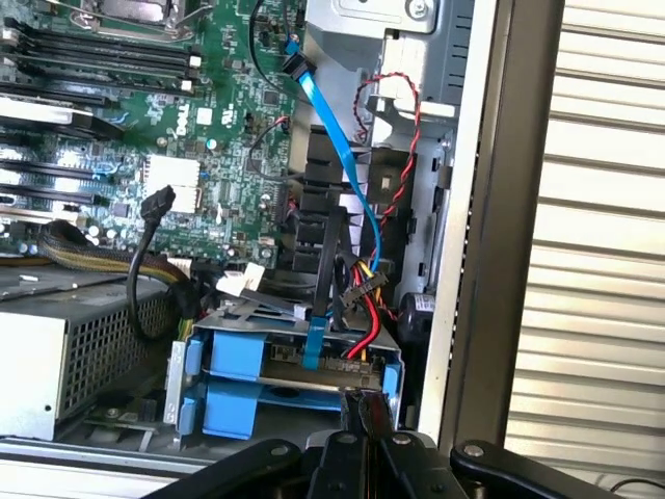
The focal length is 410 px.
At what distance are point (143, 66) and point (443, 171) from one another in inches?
10.64

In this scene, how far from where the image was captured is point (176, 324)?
336 mm

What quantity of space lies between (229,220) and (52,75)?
187mm

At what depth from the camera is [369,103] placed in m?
0.21

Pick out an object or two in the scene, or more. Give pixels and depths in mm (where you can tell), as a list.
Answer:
- disk (333,375): 218 mm
- blue data cable (329,134)

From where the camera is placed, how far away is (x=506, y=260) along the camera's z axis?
7.95 inches

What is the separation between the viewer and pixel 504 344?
203 millimetres

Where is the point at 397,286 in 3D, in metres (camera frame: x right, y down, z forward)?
(0.043, 0.021, 0.267)

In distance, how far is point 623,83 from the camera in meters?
0.37

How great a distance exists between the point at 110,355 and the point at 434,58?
279mm

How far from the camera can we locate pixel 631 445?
1.254 feet

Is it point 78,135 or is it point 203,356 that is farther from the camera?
point 78,135

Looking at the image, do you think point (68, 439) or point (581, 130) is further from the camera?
point (581, 130)

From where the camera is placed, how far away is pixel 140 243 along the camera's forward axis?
260 millimetres

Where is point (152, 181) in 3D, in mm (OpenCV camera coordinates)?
(-151, -61, 343)

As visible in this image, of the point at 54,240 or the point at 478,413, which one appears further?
the point at 54,240

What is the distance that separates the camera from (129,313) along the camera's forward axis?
0.862ft

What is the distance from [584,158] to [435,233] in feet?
0.72
